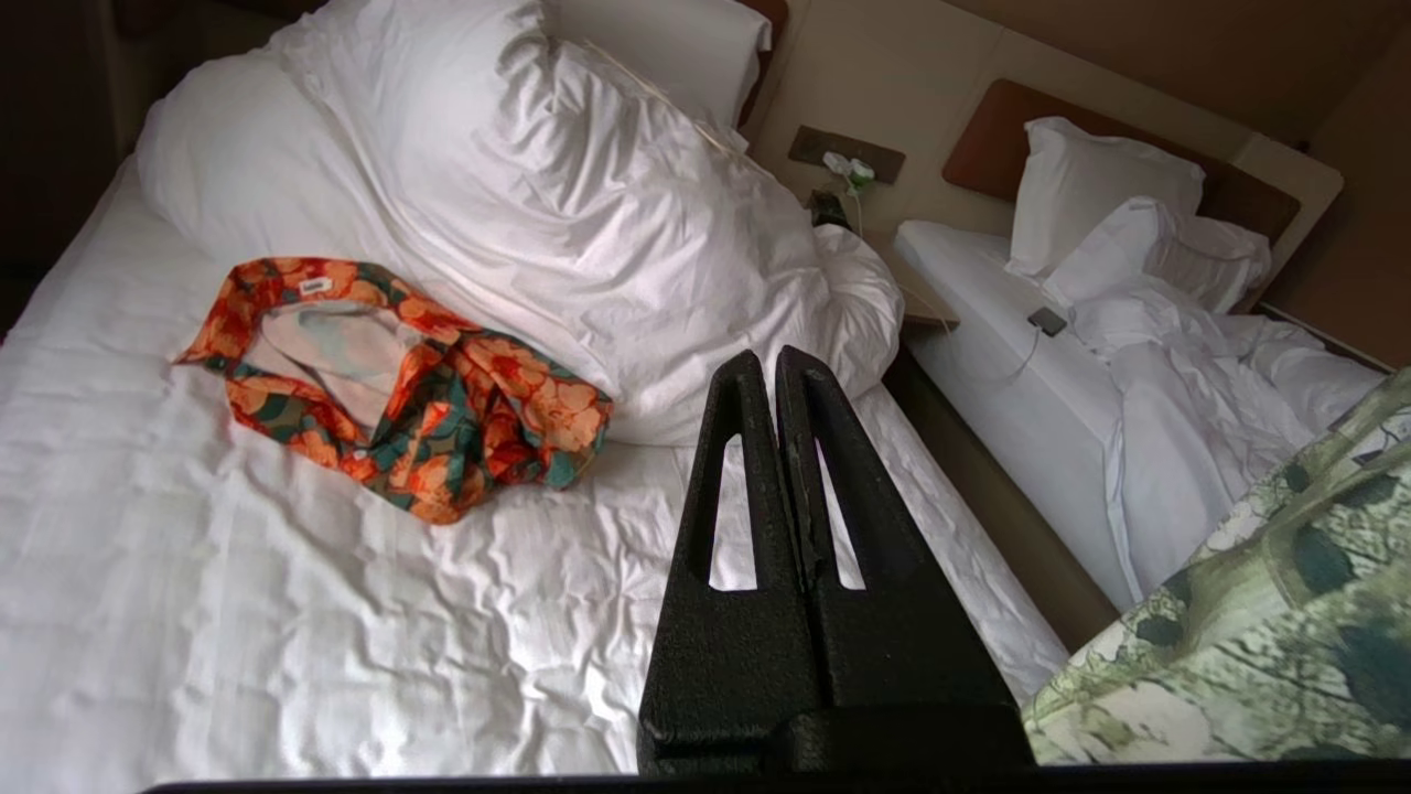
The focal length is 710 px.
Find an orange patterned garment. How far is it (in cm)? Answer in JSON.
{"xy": [441, 409], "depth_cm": 72.8}
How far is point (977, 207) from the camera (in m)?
2.079
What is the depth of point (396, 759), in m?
0.551
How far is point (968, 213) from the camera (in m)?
2.082
